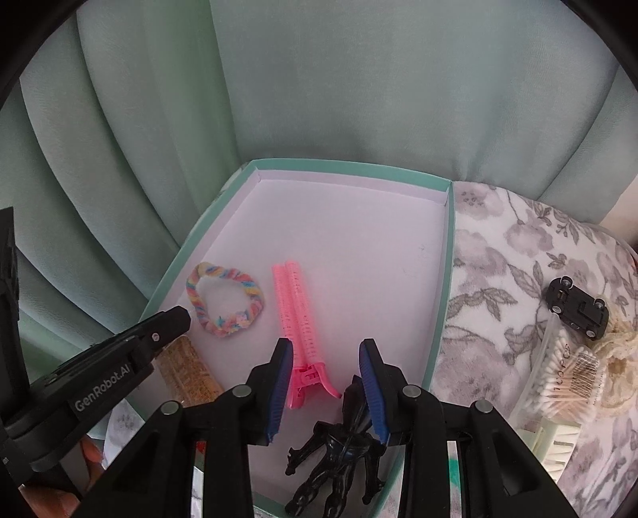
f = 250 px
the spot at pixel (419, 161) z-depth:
23 cm
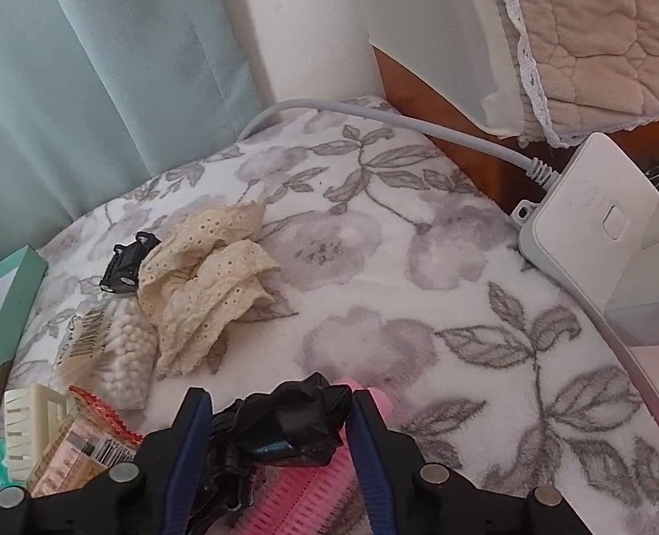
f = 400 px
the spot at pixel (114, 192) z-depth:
36 cm
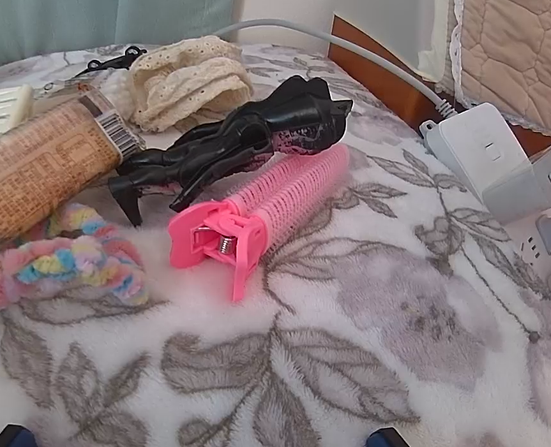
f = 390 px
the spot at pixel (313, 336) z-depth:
13 cm
